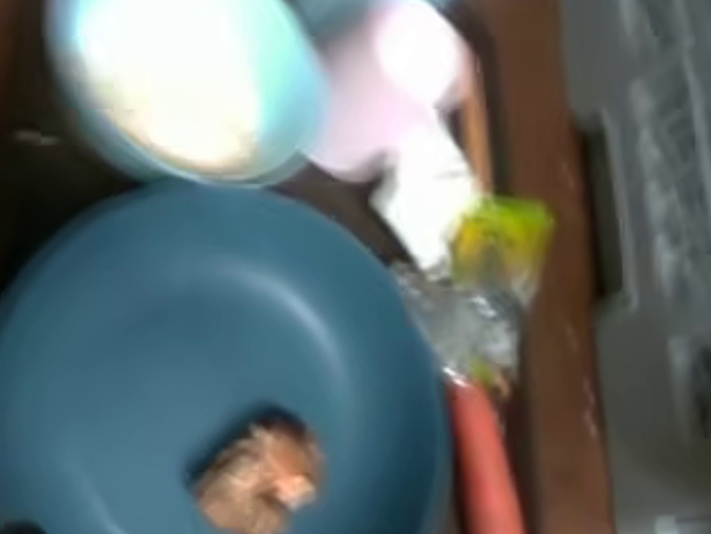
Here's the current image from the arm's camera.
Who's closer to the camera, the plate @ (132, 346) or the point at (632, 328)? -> The plate @ (132, 346).
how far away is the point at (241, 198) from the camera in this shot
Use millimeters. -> 326 mm.
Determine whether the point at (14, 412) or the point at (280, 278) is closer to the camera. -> The point at (14, 412).
